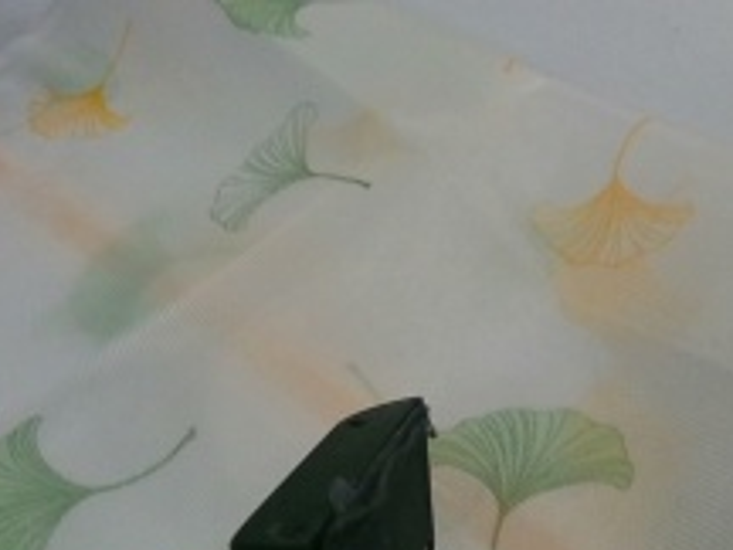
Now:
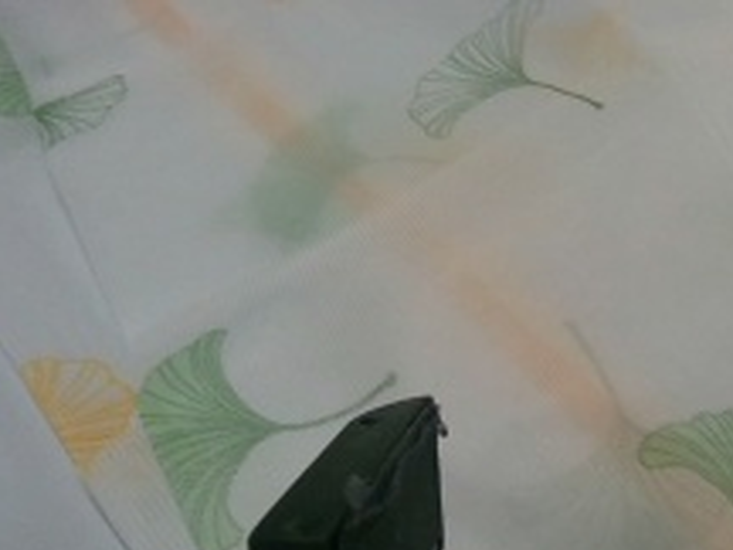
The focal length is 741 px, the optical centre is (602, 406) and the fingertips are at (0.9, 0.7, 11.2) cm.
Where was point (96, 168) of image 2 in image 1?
out of view
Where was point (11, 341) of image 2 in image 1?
out of view
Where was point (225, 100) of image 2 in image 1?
[44, 225]
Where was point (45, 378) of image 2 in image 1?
out of view
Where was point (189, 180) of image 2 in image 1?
[9, 297]
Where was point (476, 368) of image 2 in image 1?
[268, 414]
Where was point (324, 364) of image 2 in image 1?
[132, 431]
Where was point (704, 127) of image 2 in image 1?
[462, 190]
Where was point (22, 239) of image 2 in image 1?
out of view
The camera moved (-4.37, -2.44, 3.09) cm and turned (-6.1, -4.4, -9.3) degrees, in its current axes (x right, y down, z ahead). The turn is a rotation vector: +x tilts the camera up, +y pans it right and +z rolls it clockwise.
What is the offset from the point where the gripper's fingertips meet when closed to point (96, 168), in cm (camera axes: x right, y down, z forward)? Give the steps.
Match in image 1: out of view, so can't triangulate
Depth ≈ 22.1 cm
Right of the camera ≈ -15.3 cm
Down from the camera ≈ -7.2 cm
From the fingertips = (right, down, depth) - fingertips = (-15.3, -7.2, 22.1) - (0.9, 0.7, 11.2) = (-16.2, -7.9, 10.9) cm
Between the fingers? no
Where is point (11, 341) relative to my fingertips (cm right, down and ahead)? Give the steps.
Match in image 1: out of view, so can't triangulate
Depth ≈ 18.7 cm
Right of the camera ≈ -15.1 cm
Down from the camera ≈ -1.7 cm
From the fingertips = (right, down, depth) - fingertips = (-15.1, -1.7, 18.7) - (0.9, 0.7, 11.2) = (-16.0, -2.4, 7.5) cm
Between the fingers? no
